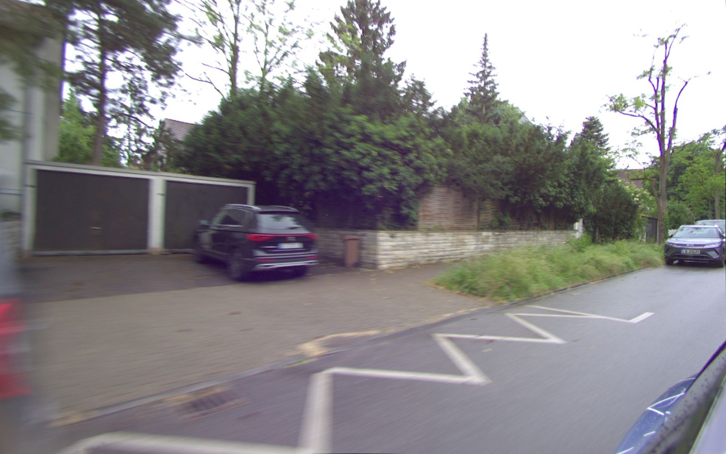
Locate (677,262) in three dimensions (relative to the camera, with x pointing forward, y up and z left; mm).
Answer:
(15702, -1595, -13369)

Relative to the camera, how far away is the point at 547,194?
16958 millimetres

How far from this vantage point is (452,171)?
15.3 m

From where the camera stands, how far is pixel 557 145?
51.3 ft

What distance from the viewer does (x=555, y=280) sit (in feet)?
29.6

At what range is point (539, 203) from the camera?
54.0ft

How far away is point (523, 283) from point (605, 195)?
69.4 feet

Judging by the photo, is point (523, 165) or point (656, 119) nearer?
point (523, 165)

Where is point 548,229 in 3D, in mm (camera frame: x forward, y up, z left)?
(18240, -324, -9272)

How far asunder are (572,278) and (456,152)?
24.5ft

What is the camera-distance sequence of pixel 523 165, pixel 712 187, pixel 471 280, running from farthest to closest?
pixel 712 187 > pixel 523 165 > pixel 471 280

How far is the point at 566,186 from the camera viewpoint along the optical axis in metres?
17.4

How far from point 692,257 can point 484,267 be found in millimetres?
11530

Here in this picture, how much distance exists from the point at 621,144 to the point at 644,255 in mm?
10665

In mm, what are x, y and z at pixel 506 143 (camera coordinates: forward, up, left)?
(17113, 3474, -6749)

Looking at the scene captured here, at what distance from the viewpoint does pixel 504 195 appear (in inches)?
622

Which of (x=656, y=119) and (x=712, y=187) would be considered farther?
(x=712, y=187)

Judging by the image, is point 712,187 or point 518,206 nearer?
point 518,206

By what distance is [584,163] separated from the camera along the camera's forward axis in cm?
1744

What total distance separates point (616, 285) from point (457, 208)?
18.4 ft

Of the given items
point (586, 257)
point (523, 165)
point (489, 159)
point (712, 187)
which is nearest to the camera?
point (586, 257)

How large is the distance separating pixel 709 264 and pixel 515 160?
8960mm

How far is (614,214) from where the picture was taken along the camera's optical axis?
24.5 meters
